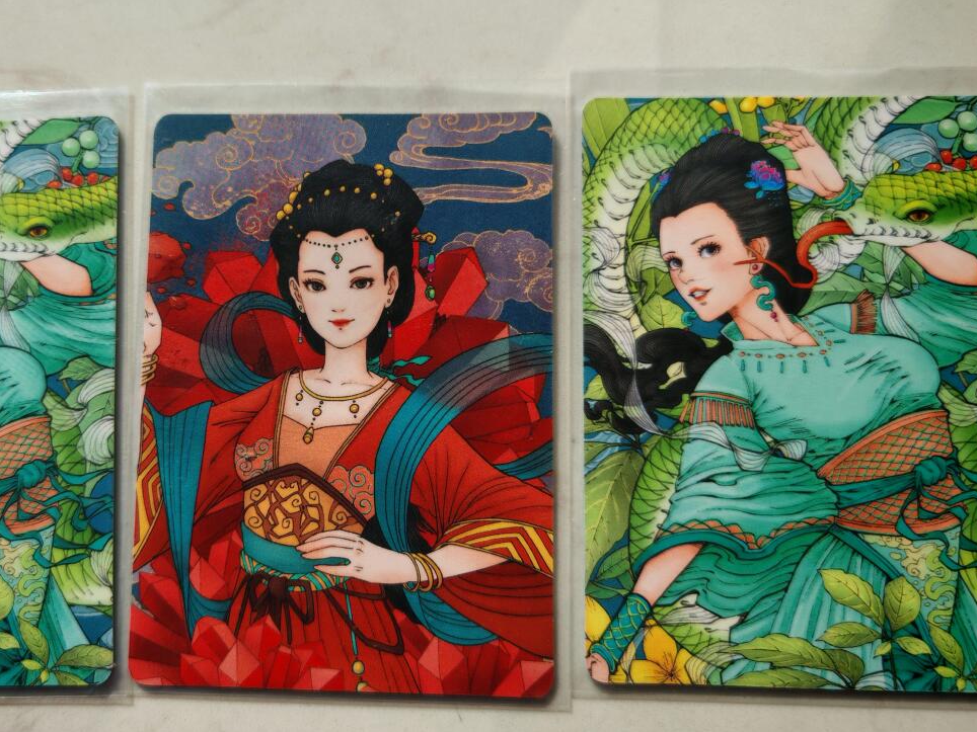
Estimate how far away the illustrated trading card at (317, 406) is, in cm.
16.9
